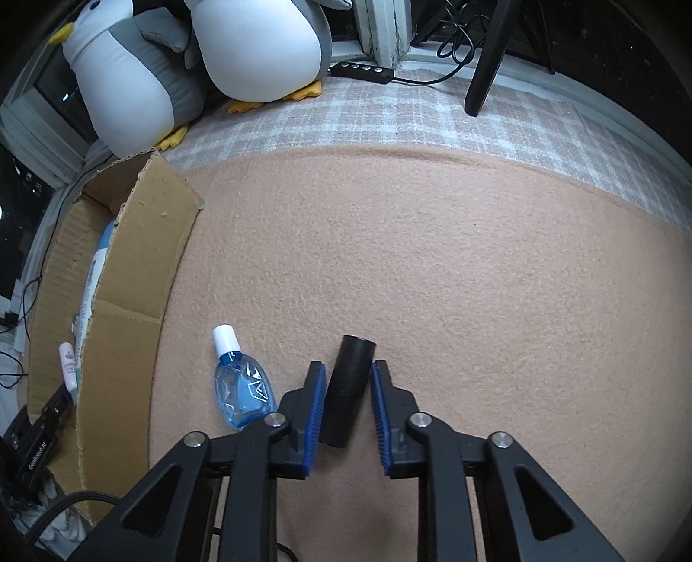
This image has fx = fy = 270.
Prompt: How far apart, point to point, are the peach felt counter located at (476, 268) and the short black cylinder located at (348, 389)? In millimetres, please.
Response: 92 millimeters

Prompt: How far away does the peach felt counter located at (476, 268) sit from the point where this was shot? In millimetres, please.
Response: 134 millimeters

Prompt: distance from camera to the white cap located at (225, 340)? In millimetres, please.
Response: 131 millimeters

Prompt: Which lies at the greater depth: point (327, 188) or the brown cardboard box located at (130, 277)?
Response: Point (327, 188)

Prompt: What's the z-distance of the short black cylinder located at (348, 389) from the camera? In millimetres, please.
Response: 112 millimeters

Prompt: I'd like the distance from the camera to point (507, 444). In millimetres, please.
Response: 61 millimeters

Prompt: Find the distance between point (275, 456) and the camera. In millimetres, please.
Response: 66 millimeters

